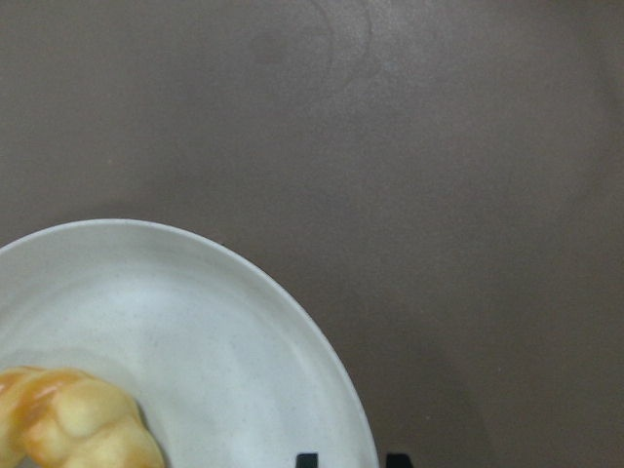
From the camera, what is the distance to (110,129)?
7.88 inches

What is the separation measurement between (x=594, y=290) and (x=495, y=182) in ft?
0.169

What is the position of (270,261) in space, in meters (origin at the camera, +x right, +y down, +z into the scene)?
(-0.017, 0.012, 0.183)

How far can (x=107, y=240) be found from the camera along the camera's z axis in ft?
0.573

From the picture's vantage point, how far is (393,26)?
0.182m

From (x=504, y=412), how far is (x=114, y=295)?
0.157 metres

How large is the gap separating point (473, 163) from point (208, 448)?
5.86 inches

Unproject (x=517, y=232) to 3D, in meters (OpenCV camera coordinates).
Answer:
(0.076, 0.000, 0.168)

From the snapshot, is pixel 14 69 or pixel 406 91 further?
pixel 14 69

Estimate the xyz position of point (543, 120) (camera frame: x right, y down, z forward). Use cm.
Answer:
(8.7, -4.2, 17.0)

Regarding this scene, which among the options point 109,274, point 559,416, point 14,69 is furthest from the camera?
point 14,69

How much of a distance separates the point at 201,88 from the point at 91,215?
0.074 meters

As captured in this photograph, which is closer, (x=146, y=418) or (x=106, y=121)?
(x=146, y=418)

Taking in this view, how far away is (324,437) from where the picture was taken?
161 mm

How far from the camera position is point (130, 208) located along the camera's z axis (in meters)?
0.195

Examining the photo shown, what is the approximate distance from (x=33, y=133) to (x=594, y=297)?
0.801ft

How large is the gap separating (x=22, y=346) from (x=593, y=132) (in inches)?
9.45

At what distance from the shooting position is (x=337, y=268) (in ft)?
0.584

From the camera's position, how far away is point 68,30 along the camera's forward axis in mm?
208

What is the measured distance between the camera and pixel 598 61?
0.551 feet

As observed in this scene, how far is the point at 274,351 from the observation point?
0.169m

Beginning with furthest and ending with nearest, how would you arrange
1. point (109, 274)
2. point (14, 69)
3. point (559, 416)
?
point (14, 69) → point (109, 274) → point (559, 416)

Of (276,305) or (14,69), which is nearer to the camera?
(276,305)
